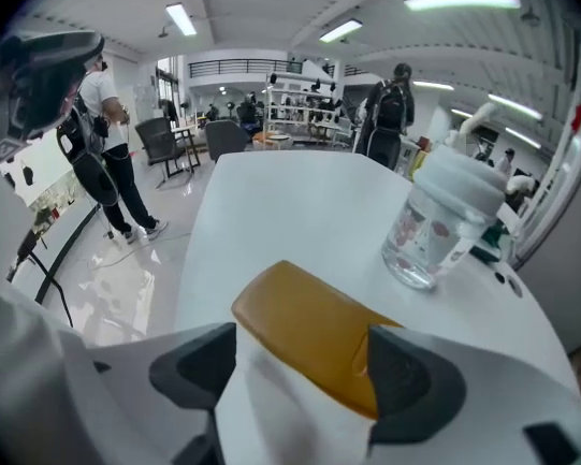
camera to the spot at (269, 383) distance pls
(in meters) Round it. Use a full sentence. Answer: The spot at (269, 383) is at a depth of 0.09 meters.
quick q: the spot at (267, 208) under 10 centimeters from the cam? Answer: no
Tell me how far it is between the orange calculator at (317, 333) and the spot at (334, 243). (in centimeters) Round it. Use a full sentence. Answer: A string stretched from the orange calculator at (317, 333) to the spot at (334, 243) would measure 13 centimeters.
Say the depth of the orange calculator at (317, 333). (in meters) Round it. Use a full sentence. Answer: The orange calculator at (317, 333) lies at roughly 0.11 meters from the camera.
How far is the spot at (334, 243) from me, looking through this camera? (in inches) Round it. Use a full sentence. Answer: Relative to the camera, the spot at (334, 243) sits at a depth of 9 inches.
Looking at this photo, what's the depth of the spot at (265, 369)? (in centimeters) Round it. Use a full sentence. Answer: In this image, the depth of the spot at (265, 369) is roughly 10 centimeters.
